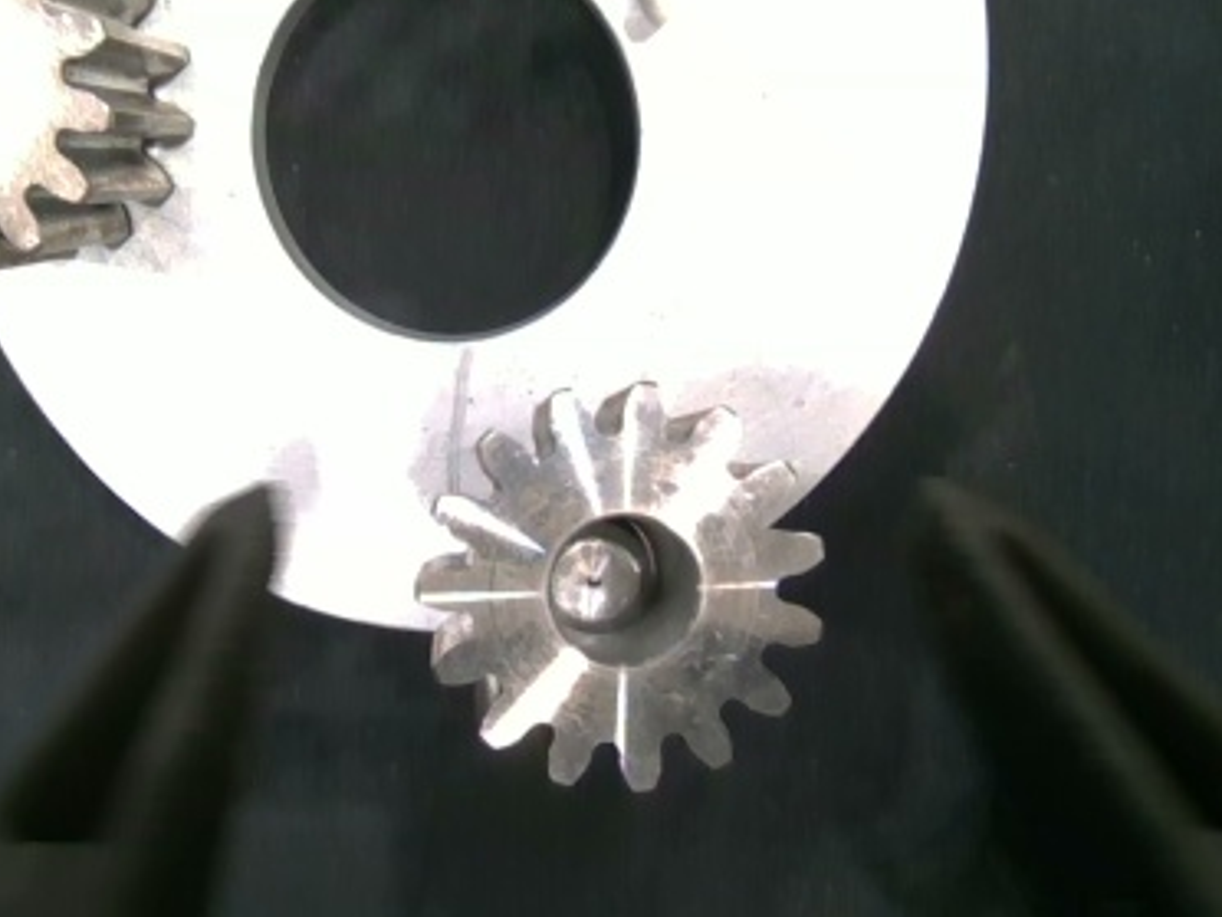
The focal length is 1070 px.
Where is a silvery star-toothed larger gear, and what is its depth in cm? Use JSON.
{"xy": [606, 593], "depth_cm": 11.8}
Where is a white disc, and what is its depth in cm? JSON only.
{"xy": [211, 379], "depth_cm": 15.2}
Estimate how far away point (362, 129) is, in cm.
14.5
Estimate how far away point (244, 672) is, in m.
0.100
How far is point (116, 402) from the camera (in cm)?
15.4
